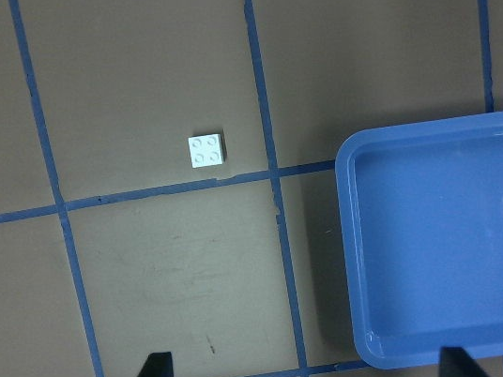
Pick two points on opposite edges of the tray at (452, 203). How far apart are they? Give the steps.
Actual span: about 26.3 cm
Edges: (448, 119), (475, 356)
Span in the image = sqrt((475 - 448)^2 + (356 - 119)^2) = 239 px
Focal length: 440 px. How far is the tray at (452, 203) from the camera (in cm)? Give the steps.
Distance = focal length * actual span / span in the image = 440 * 26.3 / 239 = 48.4 cm
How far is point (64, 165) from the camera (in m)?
0.480
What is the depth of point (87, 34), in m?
0.458
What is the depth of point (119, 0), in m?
0.453
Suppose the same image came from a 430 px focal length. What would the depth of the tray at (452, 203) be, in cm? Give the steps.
Distance = focal length * actual span / span in the image = 430 * 26.3 / 239 = 47.3 cm
